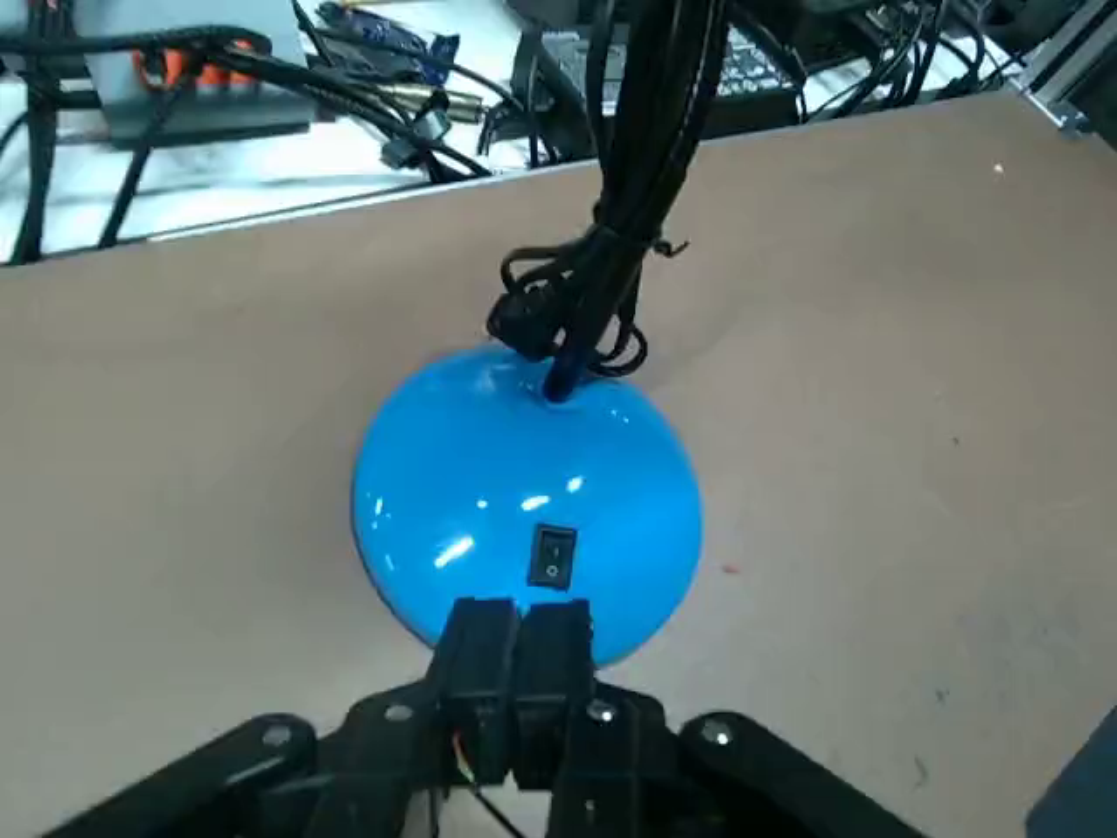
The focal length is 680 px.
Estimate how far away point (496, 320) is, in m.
0.250
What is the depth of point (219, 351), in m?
0.268
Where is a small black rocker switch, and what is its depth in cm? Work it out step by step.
Location: (554, 556)
Endpoints: (547, 588), (557, 525)
Apparent size = √((557 − 547)² + (588 − 525)²) = 64 px
Real size ≈ 2.1 cm
Depth = focal length × real size / apparent size = 680 × 2.1 / 64 = 22.3 cm
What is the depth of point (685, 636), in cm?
26.2
